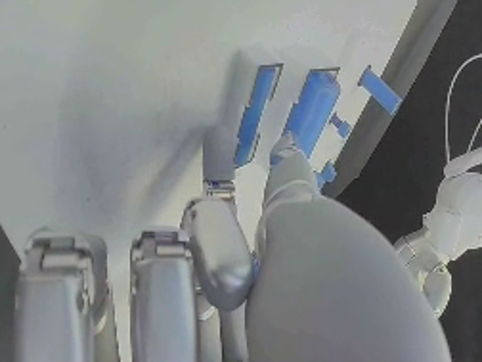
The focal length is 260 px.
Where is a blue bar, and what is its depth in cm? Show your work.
Position in the image: (320, 90)
Endpoints: (296, 103), (328, 118)
Span in the image = √((328 − 296)² + (118 − 103)²) = 35 px
True span ≈ 2.0 cm
Distance from the camera = focal length × true span ÷ span in the image = 260 × 2.0 ÷ 35 = 14.9 cm
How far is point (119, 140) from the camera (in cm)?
9.2
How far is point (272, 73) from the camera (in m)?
0.117
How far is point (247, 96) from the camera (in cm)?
12.7
